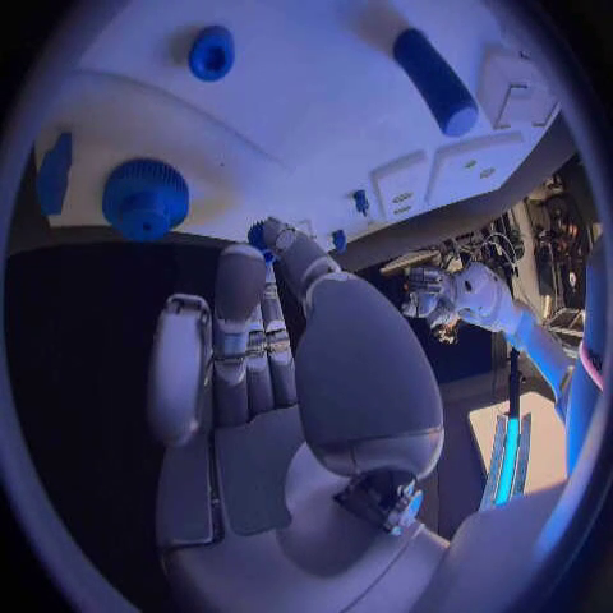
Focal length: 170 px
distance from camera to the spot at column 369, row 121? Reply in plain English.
About 0.076 m from the camera.
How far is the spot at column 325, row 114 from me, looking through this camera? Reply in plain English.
Somewhere near 0.068 m.
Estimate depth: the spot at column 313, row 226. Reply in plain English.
The camera is 0.216 m from the spot at column 313, row 226.
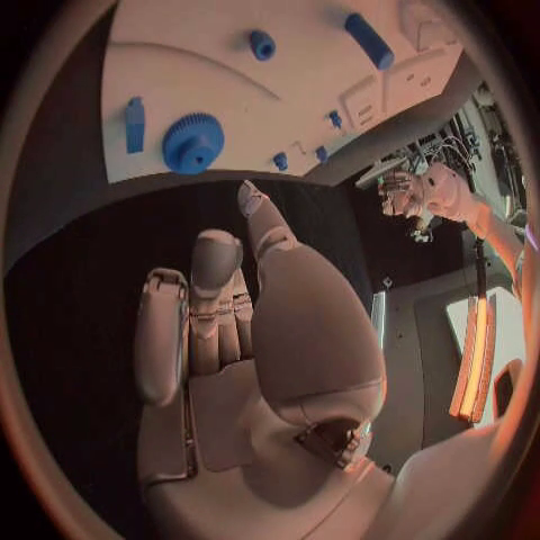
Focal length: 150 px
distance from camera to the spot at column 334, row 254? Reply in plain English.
About 1.352 m from the camera.
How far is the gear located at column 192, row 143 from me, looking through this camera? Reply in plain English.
Somewhere near 0.105 m.
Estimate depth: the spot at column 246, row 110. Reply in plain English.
The camera is 0.116 m from the spot at column 246, row 110.
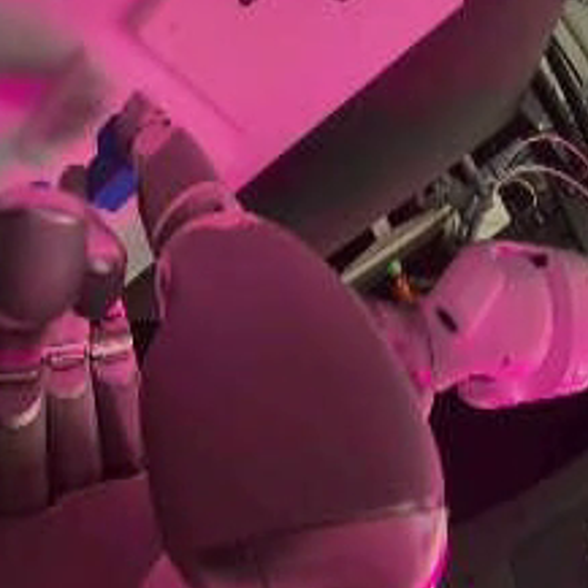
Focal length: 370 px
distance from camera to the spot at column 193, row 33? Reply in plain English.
About 0.118 m from the camera.
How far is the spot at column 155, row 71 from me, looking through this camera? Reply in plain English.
Somewhere near 0.129 m.
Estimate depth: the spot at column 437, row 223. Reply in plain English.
The camera is 1.480 m from the spot at column 437, row 223.
